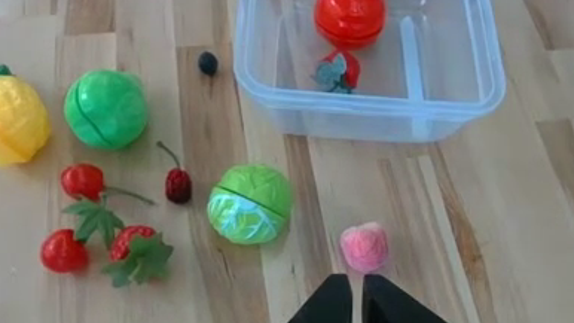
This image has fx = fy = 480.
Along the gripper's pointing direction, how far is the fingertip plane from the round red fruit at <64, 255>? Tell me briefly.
Estimated 162 millimetres.
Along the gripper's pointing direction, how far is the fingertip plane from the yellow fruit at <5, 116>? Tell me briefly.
Estimated 195 millimetres.
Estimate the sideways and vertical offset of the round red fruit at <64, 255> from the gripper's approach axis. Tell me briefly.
It's 162 millimetres left and 63 millimetres down.
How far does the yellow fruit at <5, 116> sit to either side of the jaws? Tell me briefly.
Should be 202 millimetres left.
